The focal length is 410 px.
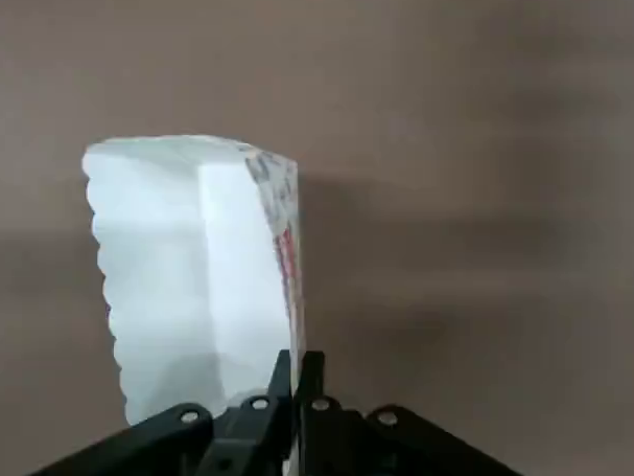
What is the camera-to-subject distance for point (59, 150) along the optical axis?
0.180m

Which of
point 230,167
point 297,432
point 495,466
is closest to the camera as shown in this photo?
point 495,466

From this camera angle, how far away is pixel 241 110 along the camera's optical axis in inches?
7.38

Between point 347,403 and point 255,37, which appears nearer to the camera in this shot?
point 255,37

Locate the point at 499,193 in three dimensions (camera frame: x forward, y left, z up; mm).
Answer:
(207, -94, 23)

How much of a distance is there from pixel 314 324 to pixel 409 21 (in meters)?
0.155

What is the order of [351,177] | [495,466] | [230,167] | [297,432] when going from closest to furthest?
[495,466] < [297,432] < [230,167] < [351,177]

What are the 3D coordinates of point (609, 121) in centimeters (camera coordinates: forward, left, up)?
(21.1, -15.5, 6.2)

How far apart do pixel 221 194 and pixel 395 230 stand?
0.086 metres

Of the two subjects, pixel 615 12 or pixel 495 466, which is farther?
pixel 615 12

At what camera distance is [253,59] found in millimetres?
186

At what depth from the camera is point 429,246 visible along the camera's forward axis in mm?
206

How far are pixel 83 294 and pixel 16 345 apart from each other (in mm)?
38

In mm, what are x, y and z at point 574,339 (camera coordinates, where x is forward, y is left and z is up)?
(221, -144, -56)

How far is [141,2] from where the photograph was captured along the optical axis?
0.178 meters

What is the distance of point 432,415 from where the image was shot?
215mm

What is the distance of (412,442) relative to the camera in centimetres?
9.3

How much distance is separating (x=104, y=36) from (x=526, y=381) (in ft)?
0.888

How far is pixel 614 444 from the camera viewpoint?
23.0 centimetres

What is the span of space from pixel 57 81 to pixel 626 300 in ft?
1.009

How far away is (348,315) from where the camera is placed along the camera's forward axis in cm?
20.4

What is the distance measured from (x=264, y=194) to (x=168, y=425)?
0.222 ft

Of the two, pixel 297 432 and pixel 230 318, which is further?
pixel 230 318
